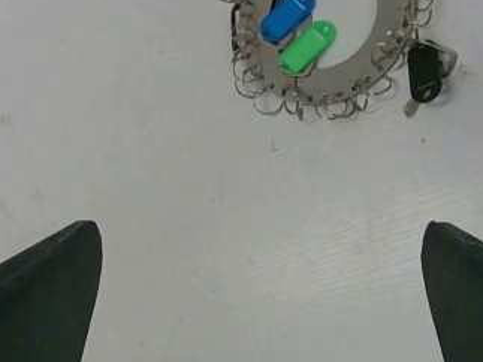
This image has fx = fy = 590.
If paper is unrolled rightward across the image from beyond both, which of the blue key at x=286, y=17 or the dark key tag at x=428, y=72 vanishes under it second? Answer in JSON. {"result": "the dark key tag"}
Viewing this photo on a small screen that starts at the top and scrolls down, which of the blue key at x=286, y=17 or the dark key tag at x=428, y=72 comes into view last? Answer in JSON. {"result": "the dark key tag"}
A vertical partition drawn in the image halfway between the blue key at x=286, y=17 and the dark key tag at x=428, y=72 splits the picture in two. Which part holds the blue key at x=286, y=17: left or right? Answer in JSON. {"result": "left"}
